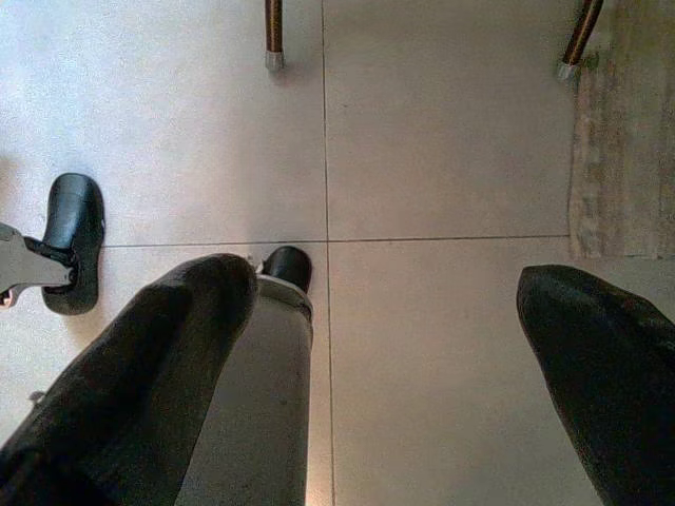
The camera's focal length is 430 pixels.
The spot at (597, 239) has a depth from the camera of 64.3cm.
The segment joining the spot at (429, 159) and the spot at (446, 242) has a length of 12.5cm.
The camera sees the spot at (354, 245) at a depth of 62.0cm.
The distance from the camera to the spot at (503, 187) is 62.6cm.
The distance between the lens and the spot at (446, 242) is 62.6cm.
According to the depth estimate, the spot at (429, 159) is 61.5cm from the camera.
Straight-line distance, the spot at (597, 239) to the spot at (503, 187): 17.1cm.
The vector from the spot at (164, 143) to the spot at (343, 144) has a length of 25.6cm.
